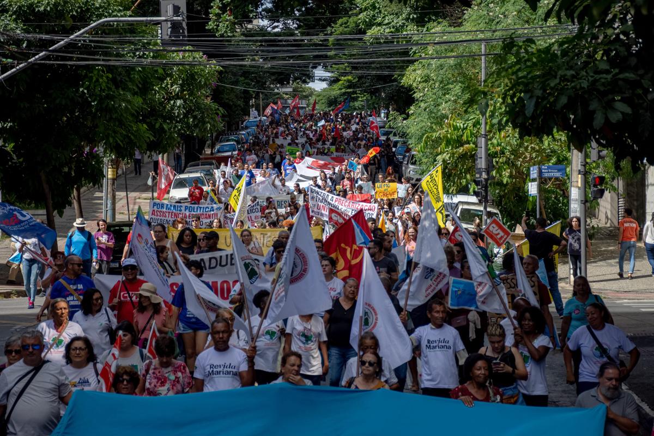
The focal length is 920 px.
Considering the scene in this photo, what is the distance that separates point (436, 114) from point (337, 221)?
42.5 ft

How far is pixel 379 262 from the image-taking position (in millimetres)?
12281

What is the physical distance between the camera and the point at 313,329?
29.5ft

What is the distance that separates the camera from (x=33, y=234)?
14.7 meters

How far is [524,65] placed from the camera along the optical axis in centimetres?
968

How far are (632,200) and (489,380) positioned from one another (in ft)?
85.1

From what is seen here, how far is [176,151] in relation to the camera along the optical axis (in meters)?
49.8

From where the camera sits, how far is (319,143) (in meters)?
52.6

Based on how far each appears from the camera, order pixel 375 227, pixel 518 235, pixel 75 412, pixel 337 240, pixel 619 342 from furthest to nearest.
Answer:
pixel 518 235
pixel 375 227
pixel 337 240
pixel 619 342
pixel 75 412

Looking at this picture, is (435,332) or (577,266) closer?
(435,332)

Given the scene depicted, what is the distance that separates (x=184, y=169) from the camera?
4278cm

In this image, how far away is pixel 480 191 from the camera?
2483 cm

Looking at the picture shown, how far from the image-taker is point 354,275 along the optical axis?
13.1 meters

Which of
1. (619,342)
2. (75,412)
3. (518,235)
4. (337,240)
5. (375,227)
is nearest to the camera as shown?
(75,412)

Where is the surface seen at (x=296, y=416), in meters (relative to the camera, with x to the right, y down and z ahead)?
(-0.24, 1.52, 7.05)

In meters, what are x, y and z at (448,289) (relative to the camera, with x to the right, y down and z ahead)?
(1.44, 0.85, 10.98)

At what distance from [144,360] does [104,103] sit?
1347 centimetres

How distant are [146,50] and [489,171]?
1138 cm

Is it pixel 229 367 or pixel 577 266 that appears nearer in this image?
pixel 229 367

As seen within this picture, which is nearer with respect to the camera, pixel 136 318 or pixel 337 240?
pixel 136 318

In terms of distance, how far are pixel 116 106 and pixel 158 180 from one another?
6.10 m

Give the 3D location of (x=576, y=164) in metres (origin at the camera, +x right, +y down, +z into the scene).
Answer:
(6.22, -1.33, 23.00)

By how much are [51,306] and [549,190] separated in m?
19.3
